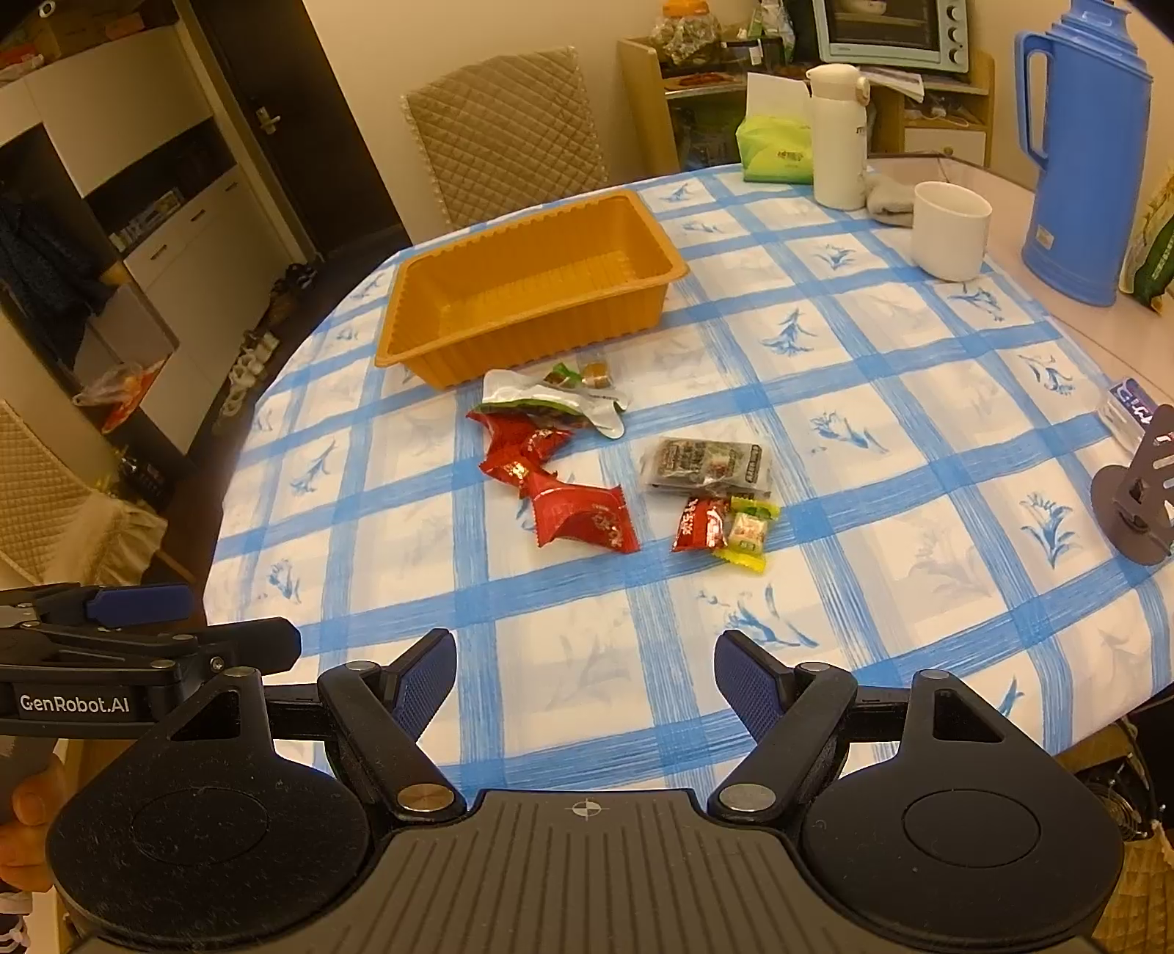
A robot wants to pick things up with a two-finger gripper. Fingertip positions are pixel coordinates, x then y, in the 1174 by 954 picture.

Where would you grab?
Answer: [[520, 539], [649, 507]]

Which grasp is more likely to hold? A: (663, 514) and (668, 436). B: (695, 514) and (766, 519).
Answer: A

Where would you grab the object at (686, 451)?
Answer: [[664, 514], [794, 499]]

